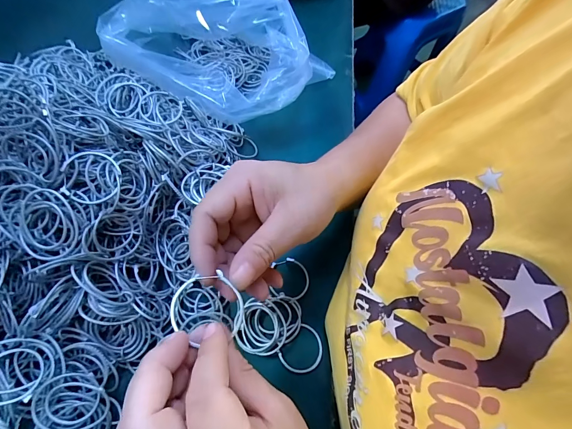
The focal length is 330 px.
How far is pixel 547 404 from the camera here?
0.123 m

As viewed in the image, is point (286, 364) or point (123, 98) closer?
point (286, 364)

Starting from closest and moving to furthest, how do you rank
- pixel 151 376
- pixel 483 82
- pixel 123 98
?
pixel 151 376
pixel 483 82
pixel 123 98

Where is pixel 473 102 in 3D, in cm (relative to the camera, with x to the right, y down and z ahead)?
(10.0, -6.1, 18.4)

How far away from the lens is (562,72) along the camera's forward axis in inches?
5.87

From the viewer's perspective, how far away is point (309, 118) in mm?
409

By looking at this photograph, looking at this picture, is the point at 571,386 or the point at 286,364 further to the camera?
the point at 286,364

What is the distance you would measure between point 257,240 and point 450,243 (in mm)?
107

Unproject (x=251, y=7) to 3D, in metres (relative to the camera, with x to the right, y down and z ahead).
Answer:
(-0.037, -0.220, 0.348)

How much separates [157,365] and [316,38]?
482 millimetres

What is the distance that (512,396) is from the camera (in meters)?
0.135

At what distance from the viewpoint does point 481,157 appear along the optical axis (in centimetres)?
17.7

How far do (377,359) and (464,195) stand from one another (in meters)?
0.103

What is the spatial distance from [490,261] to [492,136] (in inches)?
2.48

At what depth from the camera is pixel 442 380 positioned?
161mm

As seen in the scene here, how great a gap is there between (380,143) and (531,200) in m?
0.132

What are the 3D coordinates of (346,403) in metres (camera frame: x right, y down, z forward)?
(0.036, 0.114, 0.202)

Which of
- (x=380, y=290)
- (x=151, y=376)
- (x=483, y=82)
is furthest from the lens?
(x=380, y=290)

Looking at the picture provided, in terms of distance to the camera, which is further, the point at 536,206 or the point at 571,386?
the point at 536,206

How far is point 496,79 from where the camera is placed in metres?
0.173

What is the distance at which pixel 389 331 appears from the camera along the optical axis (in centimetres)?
19.4

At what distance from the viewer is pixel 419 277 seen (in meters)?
0.190
